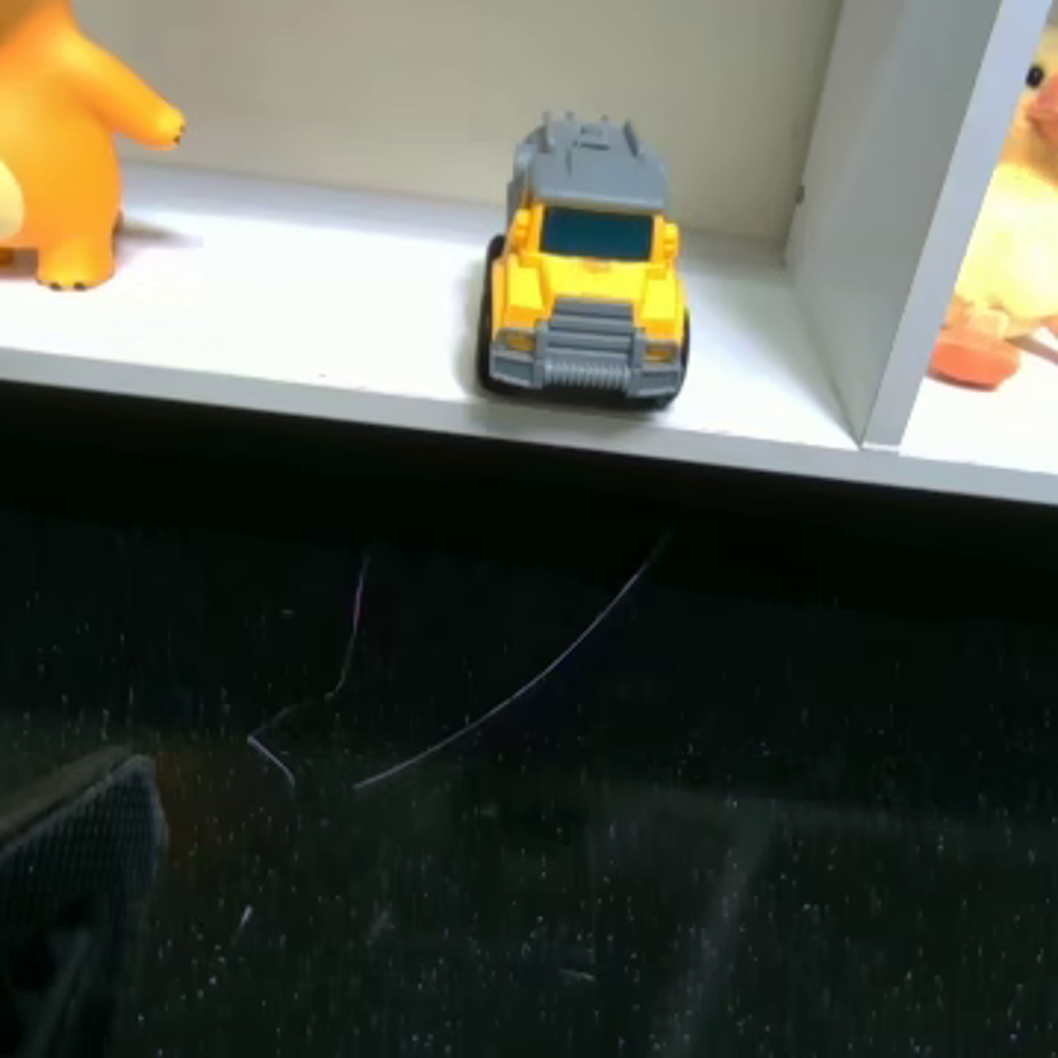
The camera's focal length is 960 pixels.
### Depth to the upright dividers at <906, 204>, please. I need it in mm. No need to be exact.
Approx. 282 mm

### The yellow truck at <587, 266>: how wide, in mm? No need to be exact.
Approx. 54 mm

### Compute the norm of the vector from the yellow truck at <587, 266> to the upright dividers at <906, 204>. I need it in mm. No need to be exact.
Approx. 98 mm

